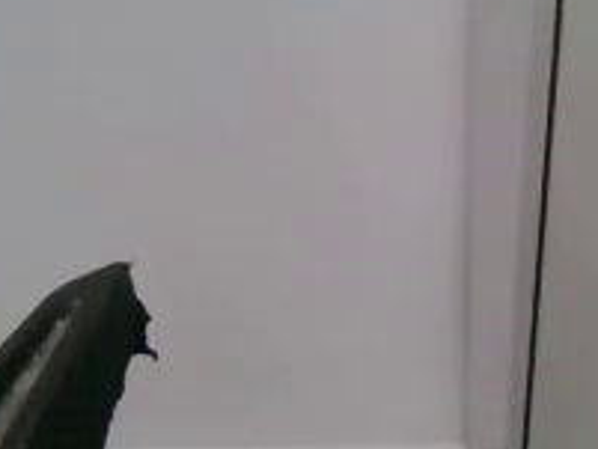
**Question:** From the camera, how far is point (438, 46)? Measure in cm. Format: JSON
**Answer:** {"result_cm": 61.0}

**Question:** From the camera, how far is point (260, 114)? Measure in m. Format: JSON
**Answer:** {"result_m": 0.641}

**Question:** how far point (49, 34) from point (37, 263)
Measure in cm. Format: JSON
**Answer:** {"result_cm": 16.6}

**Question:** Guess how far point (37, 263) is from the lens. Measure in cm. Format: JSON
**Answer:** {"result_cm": 70.4}

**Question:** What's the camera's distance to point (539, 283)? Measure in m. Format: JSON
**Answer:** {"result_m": 0.398}

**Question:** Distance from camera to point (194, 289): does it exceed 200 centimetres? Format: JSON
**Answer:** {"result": false}

